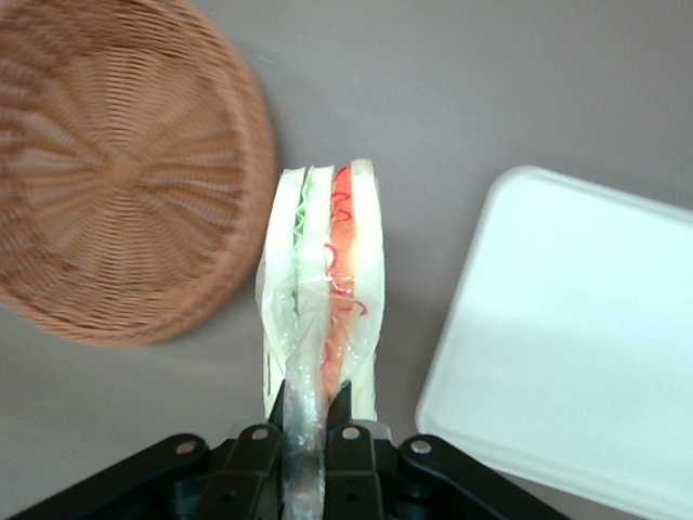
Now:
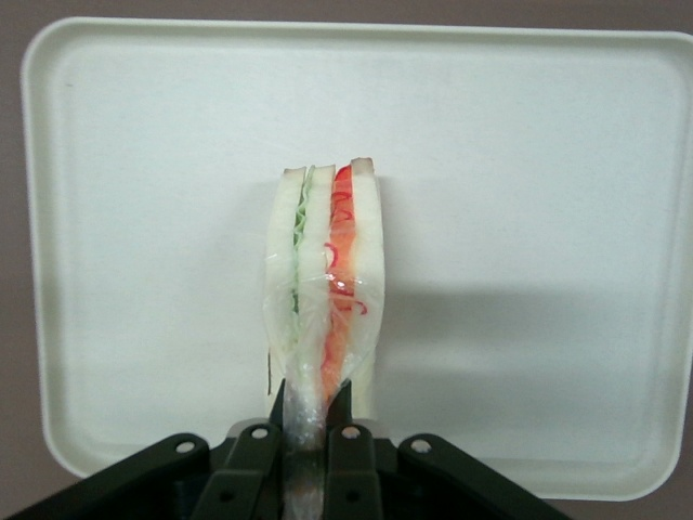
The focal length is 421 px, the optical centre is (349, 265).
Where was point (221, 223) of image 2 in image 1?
[575, 312]
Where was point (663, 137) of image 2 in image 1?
out of view
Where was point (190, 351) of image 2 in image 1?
[524, 386]
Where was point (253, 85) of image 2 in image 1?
[629, 233]
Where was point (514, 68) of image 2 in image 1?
out of view
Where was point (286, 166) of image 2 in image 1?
[631, 289]
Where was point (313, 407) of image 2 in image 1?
moved
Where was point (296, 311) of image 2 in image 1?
moved
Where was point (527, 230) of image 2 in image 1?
out of view
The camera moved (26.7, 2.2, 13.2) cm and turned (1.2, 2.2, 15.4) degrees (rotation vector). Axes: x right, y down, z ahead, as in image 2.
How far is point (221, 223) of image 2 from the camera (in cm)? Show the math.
Same point in image 1: (575, 312)
Lens distortion: small
With the camera's turn undone = (575, 312) rotated by (-1.2, -2.2, -15.4) degrees = (560, 261)
Shift in x = 560 - 221 = 339 px
Pixels from centre = 560 - 349 = 211 px
Depth = (focal length * move right - pixels from centre * move ahead) / shift = (421 * 26.7 - 211 * 13.2) / 339 = (11240.7 - 2785.2) / 339 = 8455.5 / 339 = 24.9 cm
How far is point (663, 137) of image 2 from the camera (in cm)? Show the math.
Same point in image 1: out of view, so can't triangulate
Depth by eye ~ 23.8 cm
